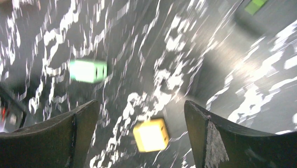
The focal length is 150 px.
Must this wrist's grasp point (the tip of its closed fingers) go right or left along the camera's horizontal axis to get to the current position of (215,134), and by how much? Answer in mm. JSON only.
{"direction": "right", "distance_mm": 44}

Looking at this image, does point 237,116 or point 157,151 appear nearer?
point 237,116

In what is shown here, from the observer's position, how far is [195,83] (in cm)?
21.6

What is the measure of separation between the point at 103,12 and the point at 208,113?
0.747 feet

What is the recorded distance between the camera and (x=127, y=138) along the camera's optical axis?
0.910 feet

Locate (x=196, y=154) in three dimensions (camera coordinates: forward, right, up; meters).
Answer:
(0.113, 0.036, -0.052)

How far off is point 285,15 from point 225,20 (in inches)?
2.27

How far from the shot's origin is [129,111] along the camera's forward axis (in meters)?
0.26

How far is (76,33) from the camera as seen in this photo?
0.891ft

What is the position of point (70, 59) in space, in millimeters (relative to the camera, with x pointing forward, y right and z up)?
(288, -149, 49)

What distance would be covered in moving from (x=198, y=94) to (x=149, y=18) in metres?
0.13

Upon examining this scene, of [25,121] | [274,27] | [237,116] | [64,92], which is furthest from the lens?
[25,121]

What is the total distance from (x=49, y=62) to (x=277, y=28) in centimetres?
36.8

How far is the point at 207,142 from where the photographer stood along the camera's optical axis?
0.09m

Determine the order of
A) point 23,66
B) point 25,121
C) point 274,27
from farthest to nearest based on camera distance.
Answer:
1. point 25,121
2. point 23,66
3. point 274,27

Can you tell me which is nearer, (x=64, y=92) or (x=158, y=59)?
(x=158, y=59)

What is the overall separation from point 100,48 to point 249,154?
253mm

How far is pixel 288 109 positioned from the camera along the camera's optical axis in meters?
0.18

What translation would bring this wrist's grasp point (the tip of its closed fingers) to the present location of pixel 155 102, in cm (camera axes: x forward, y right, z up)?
(9.5, 1.8, -1.0)

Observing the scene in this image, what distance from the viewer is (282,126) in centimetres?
18.8

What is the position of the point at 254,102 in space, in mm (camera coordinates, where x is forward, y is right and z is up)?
(195, 136, -23)

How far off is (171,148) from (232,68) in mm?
154

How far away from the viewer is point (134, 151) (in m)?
0.28

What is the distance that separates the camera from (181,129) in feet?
0.78

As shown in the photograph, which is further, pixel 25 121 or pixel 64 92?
pixel 25 121

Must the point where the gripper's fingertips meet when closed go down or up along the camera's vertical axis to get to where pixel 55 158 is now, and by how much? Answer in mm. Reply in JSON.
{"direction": "down", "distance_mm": 21}

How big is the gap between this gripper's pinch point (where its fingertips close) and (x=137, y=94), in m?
0.10
